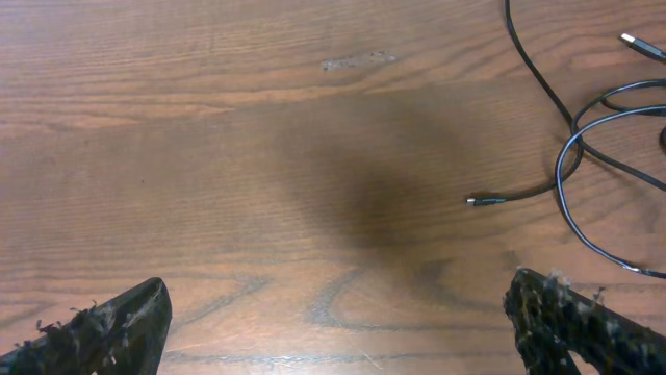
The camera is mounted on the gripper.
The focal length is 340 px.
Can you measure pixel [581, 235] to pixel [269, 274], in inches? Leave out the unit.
10.9

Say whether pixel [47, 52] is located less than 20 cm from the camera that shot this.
no

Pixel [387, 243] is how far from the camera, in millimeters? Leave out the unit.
303

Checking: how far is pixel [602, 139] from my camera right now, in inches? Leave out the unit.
12.9

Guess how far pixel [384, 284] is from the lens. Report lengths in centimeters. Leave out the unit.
29.0

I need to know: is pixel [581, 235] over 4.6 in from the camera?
yes

